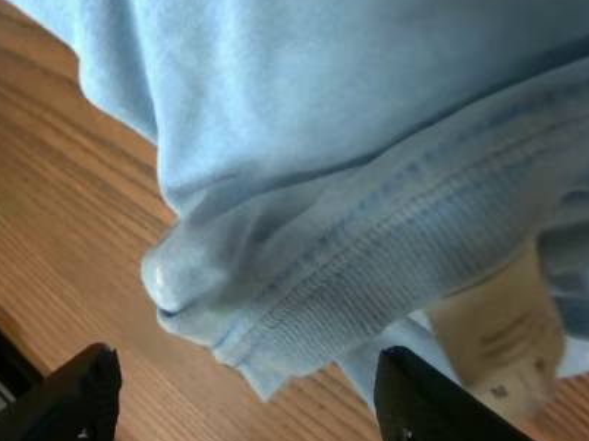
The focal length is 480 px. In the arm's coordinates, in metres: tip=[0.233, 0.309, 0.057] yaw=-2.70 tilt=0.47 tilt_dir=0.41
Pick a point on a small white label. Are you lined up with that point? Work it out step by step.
Small white label: at (495, 324)
Spot straight below the gripper: (281, 320)
Error right in the image ≈ 0.043 m
Error up in the image ≈ 0.014 m
Image right, in the arm's axes = (cos(yaw), sin(yaw)) = (cos(-2.70), sin(-2.70)) = (-0.904, -0.427)
Image up, in the arm's axes = (-sin(yaw), cos(yaw)) = (0.427, -0.904)
Move = error right × image right + error up × image up = 0.043 × (-0.904, -0.427) + 0.014 × (0.427, -0.904) = (-0.033, -0.031) m
Target = tip + move = (0.233, 0.309) + (-0.033, -0.031) = (0.200, 0.278) m
Length of the move = √((-0.033)² + (-0.031)²) = 0.045 m
Lined up (within 0.02 m)? 0.045 ≥ 0.02, so no
